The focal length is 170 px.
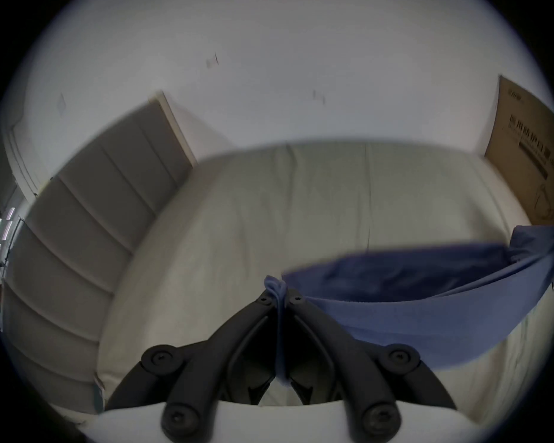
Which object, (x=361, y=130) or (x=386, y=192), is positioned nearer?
(x=386, y=192)

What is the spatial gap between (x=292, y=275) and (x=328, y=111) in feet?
1.815

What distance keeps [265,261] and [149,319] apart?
0.278m

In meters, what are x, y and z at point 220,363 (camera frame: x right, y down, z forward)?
(-0.020, 0.049, 0.043)

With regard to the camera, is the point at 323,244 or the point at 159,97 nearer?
the point at 323,244

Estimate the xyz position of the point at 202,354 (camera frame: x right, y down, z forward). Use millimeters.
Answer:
(-28, 50, 46)

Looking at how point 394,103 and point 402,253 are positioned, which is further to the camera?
point 394,103

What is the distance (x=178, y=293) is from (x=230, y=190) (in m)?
0.288

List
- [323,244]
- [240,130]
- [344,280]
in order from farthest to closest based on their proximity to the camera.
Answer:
1. [240,130]
2. [323,244]
3. [344,280]

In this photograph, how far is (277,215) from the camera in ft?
1.142

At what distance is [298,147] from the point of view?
52.9cm

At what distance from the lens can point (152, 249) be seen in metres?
0.367

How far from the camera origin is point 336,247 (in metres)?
0.274

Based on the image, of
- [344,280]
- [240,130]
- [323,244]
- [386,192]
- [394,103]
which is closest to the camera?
[344,280]

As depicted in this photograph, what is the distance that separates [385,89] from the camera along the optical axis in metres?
0.379

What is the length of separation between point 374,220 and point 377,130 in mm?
446

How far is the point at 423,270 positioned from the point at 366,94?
1.837 ft

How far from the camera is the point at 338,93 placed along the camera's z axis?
43.7cm

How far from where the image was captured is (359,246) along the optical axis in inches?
10.42

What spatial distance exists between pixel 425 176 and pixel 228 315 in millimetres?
560

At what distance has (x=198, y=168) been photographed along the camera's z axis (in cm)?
60.9

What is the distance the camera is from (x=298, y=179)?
0.412 metres

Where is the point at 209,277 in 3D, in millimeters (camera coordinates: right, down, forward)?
(-125, 102, 285)
